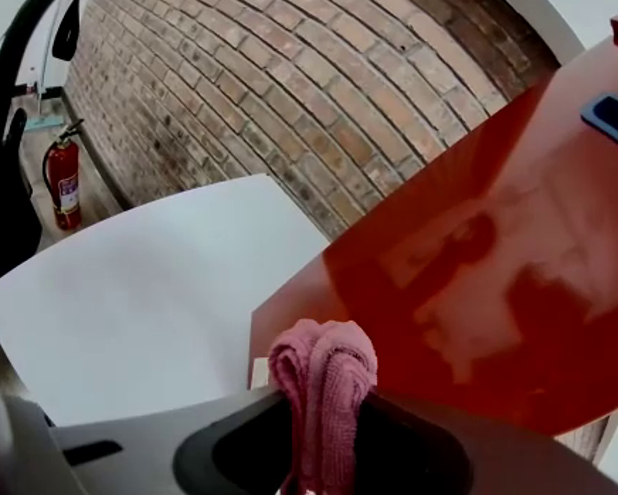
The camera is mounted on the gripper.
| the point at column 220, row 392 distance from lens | 7.9 inches. |
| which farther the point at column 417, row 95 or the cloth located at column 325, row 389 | The point at column 417, row 95. |
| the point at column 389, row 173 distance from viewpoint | 18.0 inches. |
